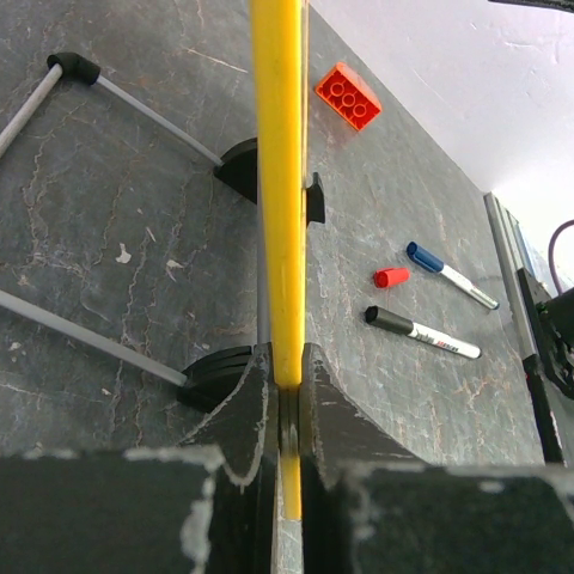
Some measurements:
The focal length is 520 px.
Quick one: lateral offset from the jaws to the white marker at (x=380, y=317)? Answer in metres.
0.055 m to the right, roughly.
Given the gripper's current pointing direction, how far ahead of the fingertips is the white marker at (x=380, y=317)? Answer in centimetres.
Roughly 11.6 cm ahead of the tips.
